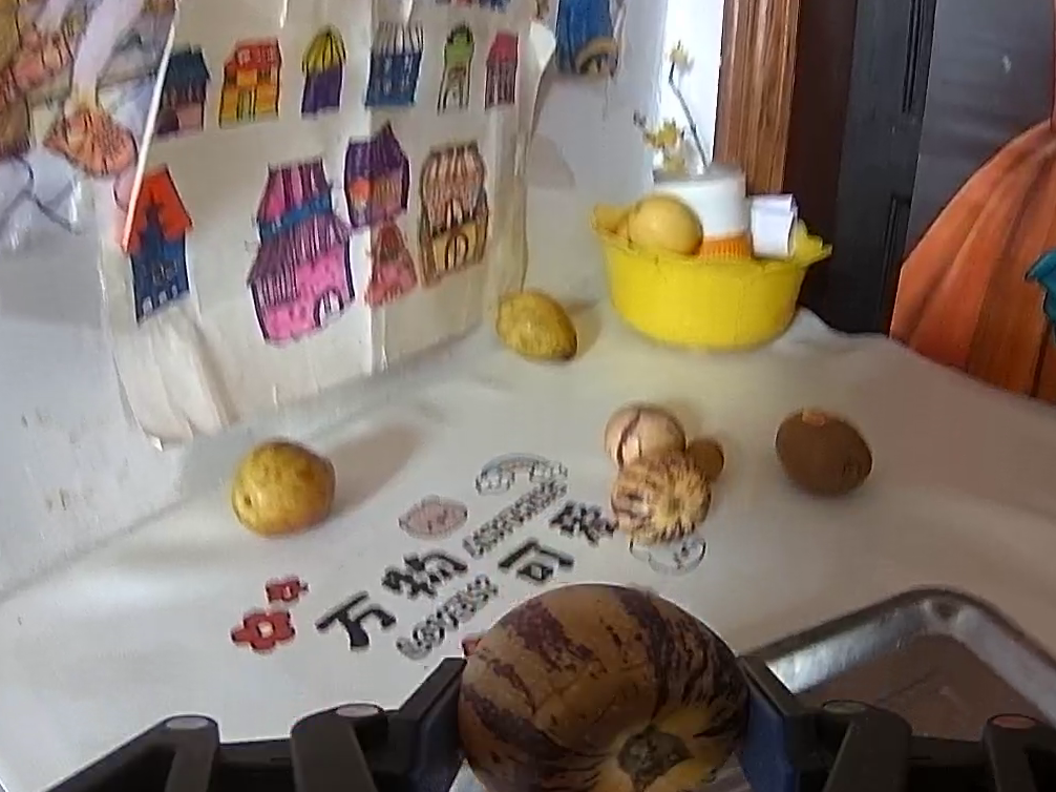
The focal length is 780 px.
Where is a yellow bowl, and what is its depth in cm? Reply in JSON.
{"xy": [682, 300], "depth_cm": 63.6}
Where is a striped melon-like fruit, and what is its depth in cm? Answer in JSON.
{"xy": [600, 704], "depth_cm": 11.7}
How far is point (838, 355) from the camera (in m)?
0.702
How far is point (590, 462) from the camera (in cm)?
51.0
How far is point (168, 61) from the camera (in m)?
0.307
